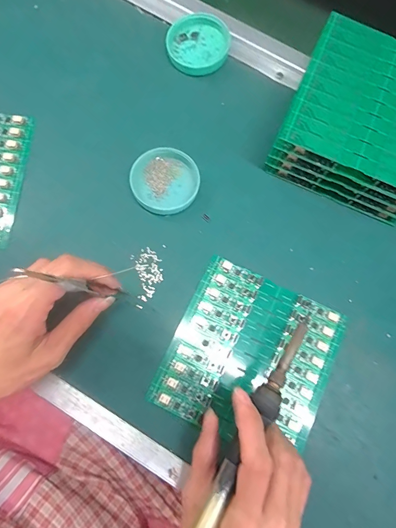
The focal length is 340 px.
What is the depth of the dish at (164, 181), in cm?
33.0
